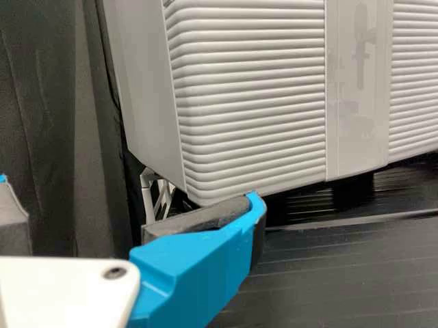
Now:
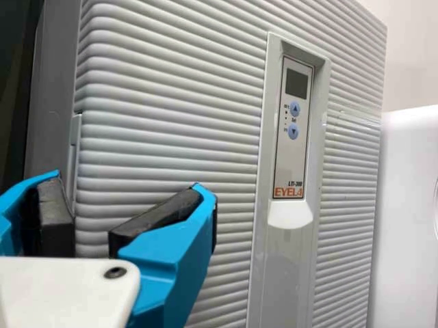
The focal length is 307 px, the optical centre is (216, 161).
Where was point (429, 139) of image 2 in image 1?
out of view
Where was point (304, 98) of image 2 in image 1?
out of view
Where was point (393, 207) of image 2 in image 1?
out of view
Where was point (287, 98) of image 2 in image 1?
out of view
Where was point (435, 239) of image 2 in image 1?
out of view
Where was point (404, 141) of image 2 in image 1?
out of view
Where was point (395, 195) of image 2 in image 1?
out of view
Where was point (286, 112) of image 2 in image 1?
out of view
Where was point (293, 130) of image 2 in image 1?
out of view
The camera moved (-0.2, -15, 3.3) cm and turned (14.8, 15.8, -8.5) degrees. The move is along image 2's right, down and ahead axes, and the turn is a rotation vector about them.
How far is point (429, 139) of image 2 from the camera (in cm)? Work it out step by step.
Same point in image 1: out of view, so can't triangulate
Estimated depth ≈ 29.6 cm
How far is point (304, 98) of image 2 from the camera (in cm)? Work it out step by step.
Same point in image 1: out of view, so can't triangulate
Estimated depth ≈ 25.1 cm
